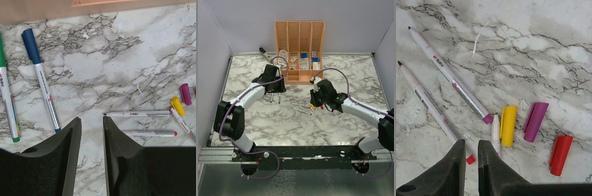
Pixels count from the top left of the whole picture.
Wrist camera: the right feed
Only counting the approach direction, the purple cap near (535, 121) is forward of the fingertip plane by fifty-five millimetres.
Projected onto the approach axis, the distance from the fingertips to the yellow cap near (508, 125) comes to fifty-five millimetres.
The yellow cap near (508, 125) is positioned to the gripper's right.
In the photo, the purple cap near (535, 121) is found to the right of the gripper.
